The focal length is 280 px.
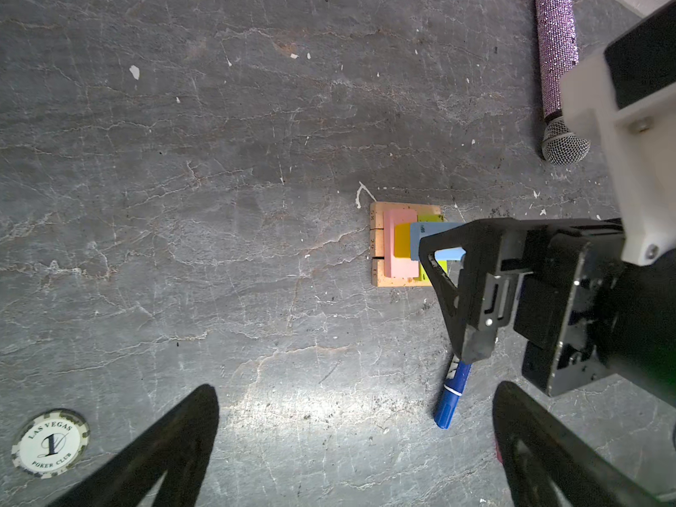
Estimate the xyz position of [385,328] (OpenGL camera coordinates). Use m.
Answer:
(0.048, -0.069, -0.286)

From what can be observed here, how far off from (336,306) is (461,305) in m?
0.15

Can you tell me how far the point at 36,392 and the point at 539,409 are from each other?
0.30m

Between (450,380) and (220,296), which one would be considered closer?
(220,296)

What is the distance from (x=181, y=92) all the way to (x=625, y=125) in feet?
0.96

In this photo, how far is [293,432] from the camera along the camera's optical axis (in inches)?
10.26

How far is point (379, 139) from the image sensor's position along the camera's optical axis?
0.944 feet

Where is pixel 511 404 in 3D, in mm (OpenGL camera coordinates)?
(52, -42, -84)

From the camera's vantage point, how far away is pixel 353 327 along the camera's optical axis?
27.7cm

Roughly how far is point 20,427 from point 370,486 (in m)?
0.27

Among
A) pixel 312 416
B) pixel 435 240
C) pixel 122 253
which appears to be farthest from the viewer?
pixel 312 416

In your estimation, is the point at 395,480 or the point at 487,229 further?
the point at 395,480

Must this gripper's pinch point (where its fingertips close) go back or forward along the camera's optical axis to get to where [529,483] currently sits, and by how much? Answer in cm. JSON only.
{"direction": "back", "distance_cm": 2.0}

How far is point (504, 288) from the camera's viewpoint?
125mm

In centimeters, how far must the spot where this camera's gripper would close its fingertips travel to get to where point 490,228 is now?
8.9

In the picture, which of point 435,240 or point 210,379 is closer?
point 435,240

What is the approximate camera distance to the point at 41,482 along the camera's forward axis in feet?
0.71

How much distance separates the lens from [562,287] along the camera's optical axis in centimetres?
11.1

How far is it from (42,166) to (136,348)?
5.50 inches

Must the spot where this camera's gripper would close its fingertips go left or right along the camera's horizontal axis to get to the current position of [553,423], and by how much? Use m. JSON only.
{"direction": "right", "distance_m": 0.050}

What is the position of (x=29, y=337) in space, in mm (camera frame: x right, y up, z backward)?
(-212, -54, -214)

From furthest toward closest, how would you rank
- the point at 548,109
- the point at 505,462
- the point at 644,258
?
the point at 548,109, the point at 644,258, the point at 505,462

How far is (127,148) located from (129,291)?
0.10 m

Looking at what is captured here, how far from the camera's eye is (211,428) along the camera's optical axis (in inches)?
3.73

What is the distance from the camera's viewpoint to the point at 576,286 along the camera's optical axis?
10.7 centimetres

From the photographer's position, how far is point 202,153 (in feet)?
0.80

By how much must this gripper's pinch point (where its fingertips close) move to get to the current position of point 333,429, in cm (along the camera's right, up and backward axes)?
(-0.9, -10.5, -17.4)
